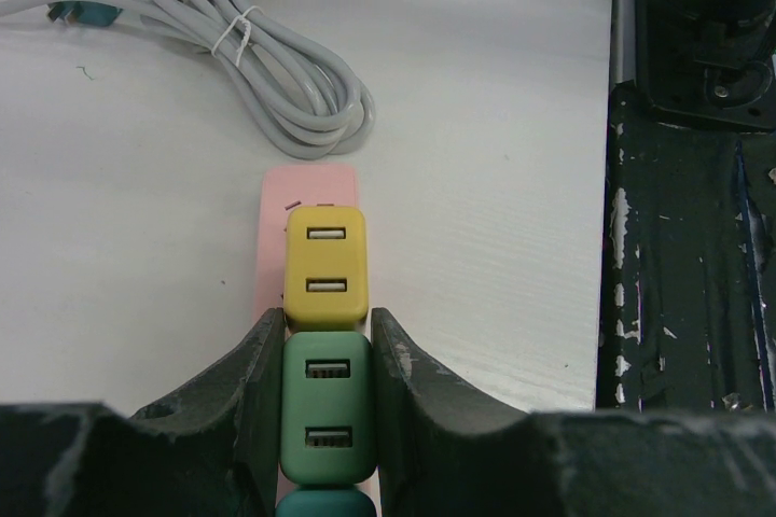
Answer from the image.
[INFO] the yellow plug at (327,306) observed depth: 137 millimetres
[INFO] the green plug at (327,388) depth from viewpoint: 125 millimetres
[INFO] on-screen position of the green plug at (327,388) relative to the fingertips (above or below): below
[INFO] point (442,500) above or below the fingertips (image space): below
